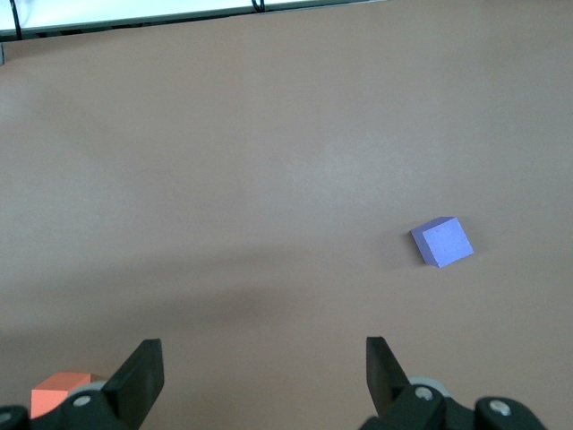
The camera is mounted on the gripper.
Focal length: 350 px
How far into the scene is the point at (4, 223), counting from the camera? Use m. 0.614 metres
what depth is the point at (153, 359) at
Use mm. 139 millimetres
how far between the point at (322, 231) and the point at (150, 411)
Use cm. 44.2 centimetres
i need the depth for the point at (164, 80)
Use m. 0.601 metres
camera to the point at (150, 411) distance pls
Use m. 0.610 metres
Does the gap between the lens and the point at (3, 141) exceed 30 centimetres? Yes
